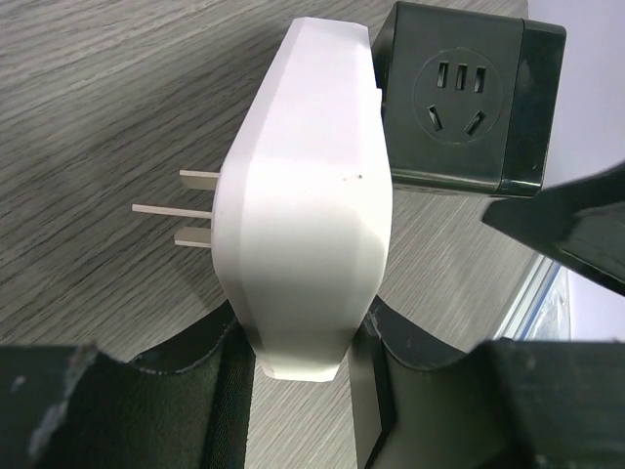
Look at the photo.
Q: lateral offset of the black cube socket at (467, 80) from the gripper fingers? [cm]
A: Right: 5.4 cm.
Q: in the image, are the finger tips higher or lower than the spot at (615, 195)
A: Lower.
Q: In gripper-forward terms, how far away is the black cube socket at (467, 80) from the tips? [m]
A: 0.038 m.
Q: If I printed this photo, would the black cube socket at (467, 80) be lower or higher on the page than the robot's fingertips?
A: Higher.
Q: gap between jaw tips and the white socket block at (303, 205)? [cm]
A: 7.7 cm.
